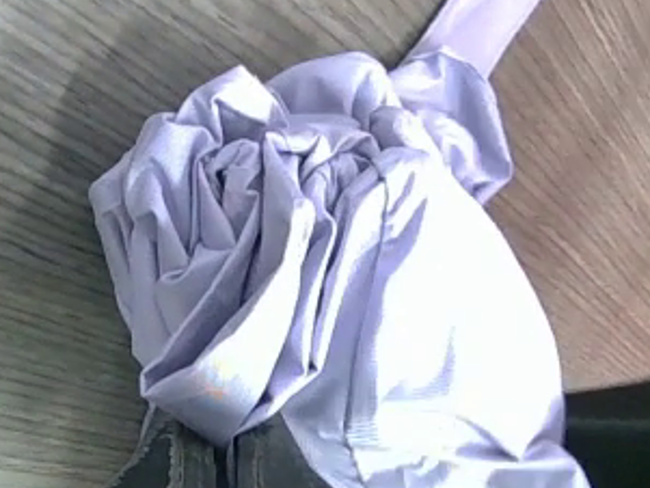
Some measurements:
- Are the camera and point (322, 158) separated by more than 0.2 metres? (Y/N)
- N
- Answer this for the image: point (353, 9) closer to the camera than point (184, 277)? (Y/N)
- N
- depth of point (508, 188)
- Point (508, 188) sits about 0.247 metres away.
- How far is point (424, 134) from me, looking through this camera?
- About 0.156 metres from the camera.
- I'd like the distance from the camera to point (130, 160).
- Approximately 0.136 metres.
